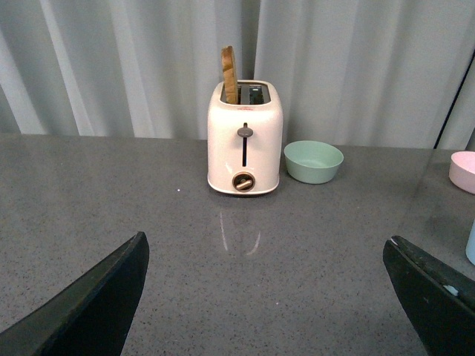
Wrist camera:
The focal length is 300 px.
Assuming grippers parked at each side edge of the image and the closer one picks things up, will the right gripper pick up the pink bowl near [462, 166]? yes
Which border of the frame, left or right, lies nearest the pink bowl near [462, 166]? right
